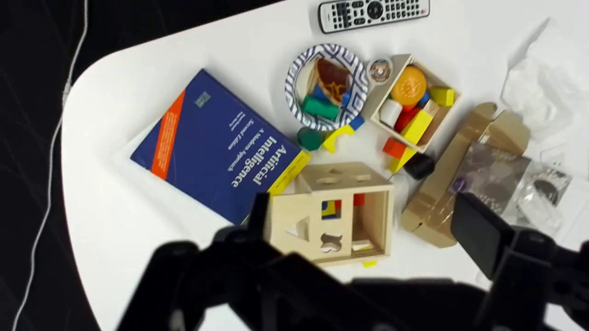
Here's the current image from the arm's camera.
Measured from the camera, the thick blue book is 22.4 inches away.
Relative to the camera, the box at (504, 134) sits at a depth of 25.8 inches.
Edge to edge, the patterned bowl spans 5.9 inches.
